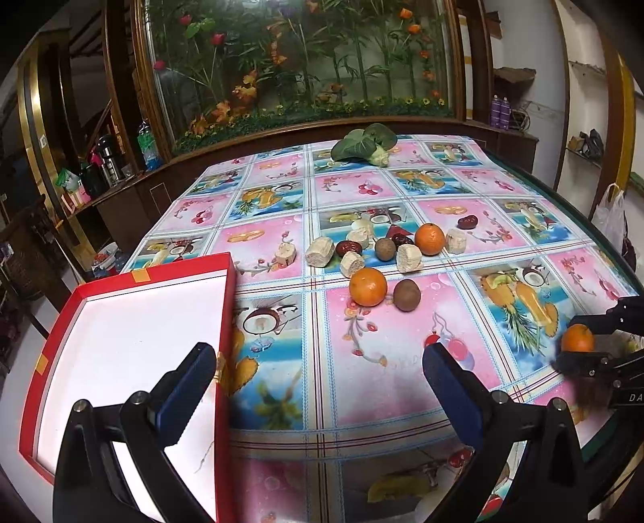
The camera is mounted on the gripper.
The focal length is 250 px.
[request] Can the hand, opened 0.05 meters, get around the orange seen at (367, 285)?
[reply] Yep.
